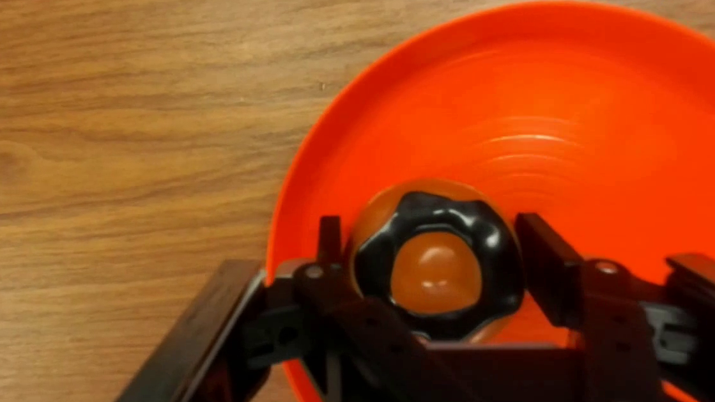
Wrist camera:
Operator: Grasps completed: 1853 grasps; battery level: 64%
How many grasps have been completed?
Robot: 1853 grasps have been completed.
Operator: What is the distance between the camera and the tabletop @ (100, 153), in cm? A rough figure will do.
Robot: 20
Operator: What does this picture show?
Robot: A dark robot gripper is positioned around a toy doughnut with black icing, which is over a bright orange-red plate on a wood-grain surface.
Operator: Which has the larger depth value, the point at (95, 186) or the point at (310, 270)?
Robot: point at (95, 186)
Operator: Which sits in front relative to the camera, the point at (12, 345) or the point at (209, 335)?
Robot: point at (209, 335)
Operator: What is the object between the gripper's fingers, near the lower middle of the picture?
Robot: It looks like a toy doughnut.
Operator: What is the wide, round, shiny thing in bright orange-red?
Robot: It is a plate.
Operator: camera to the orange dish @ (611, 153) distance pls
(Unit: cm) A rough figure will do.
Robot: 17
